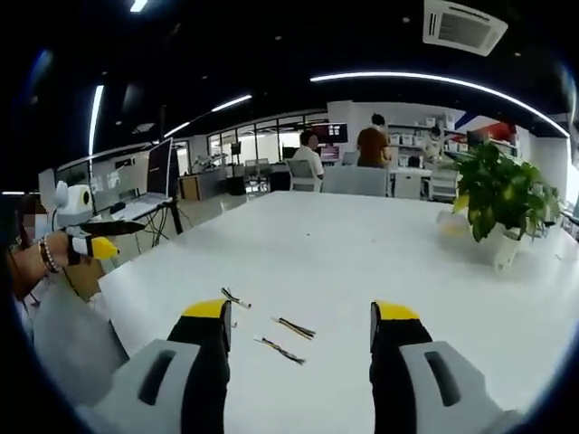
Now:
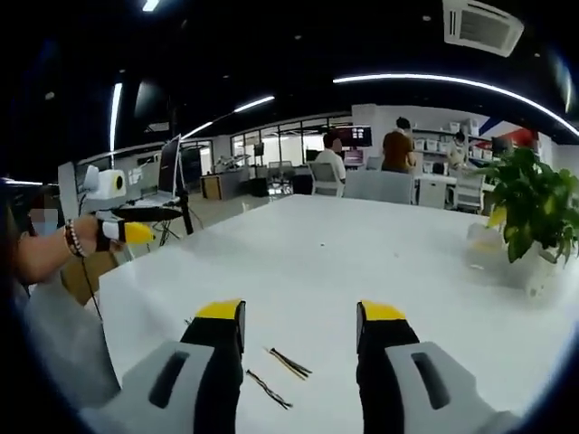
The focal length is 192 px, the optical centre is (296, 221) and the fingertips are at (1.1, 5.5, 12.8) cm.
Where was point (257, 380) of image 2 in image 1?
[271, 344]
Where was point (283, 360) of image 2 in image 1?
[291, 326]
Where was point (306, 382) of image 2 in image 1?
[312, 341]
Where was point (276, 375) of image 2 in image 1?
[287, 339]
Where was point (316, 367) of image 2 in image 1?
[318, 329]
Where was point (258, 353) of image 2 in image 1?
[268, 323]
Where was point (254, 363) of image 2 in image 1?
[266, 332]
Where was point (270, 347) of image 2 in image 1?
[278, 317]
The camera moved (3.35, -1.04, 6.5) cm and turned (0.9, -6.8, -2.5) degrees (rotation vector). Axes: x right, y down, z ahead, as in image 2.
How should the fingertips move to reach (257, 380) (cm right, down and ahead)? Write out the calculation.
In image 1: (271, 344)
Lens distortion: too large to triangulate
Depth ≈ 17.9 cm
Right of the camera ≈ -5.0 cm
Down from the camera ≈ 20.3 cm
Offset = (right, down, depth) - fingertips = (-5.0, 20.3, 17.9) - (1.1, 5.5, 12.8) = (-6.1, 14.8, 5.1) cm
Between the fingers? no
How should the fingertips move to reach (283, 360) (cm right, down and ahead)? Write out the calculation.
In image 1: (291, 326)
Lens distortion: too large to triangulate
Depth ≈ 21.2 cm
Right of the camera ≈ -1.8 cm
Down from the camera ≈ 19.0 cm
Offset = (right, down, depth) - fingertips = (-1.8, 19.0, 21.2) - (1.1, 5.5, 12.8) = (-2.9, 13.5, 8.4) cm
Between the fingers? no
